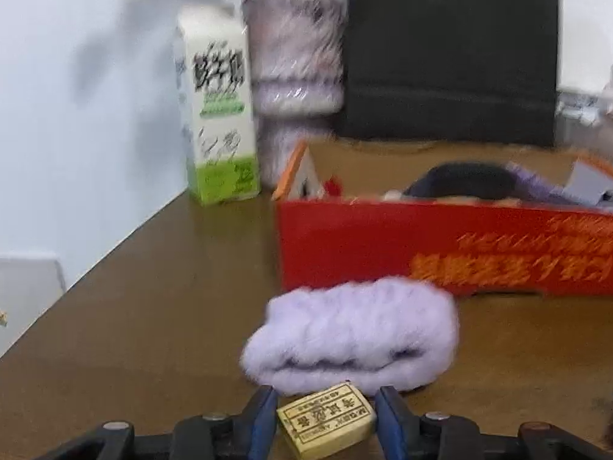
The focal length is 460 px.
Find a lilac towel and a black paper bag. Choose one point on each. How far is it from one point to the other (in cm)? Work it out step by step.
Lilac towel: pixel (389, 331), depth: about 19.9 cm
Black paper bag: pixel (450, 42), depth: about 45.2 cm
Gap across the image: about 31.6 cm
Depth gap = 45.2 - 19.9 = 25.3 cm
Distance = sqrt(gap across the image^2 + depth gap^2) = sqrt(31.6^2 + 25.3^2) = 40.5 cm
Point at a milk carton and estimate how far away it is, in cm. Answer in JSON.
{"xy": [213, 42], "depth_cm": 43.1}
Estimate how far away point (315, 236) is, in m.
0.286
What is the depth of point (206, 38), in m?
0.425
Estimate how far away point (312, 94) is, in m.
0.487
